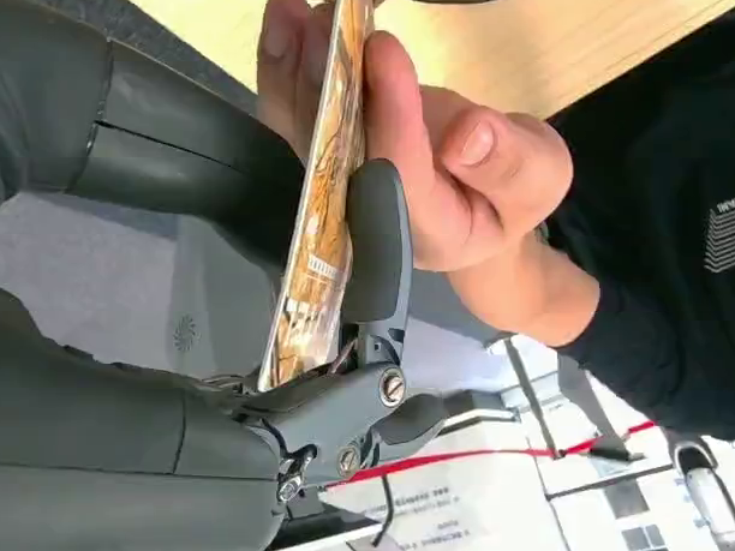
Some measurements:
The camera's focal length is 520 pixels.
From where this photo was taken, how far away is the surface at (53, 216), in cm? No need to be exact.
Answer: 157 cm
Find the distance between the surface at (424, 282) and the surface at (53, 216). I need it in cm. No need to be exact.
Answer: 171 cm
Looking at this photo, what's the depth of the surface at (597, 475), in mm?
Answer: 4774 mm
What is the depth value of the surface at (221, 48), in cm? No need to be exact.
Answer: 34 cm
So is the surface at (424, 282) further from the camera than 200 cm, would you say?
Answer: Yes
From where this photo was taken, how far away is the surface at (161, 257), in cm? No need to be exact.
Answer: 193 cm
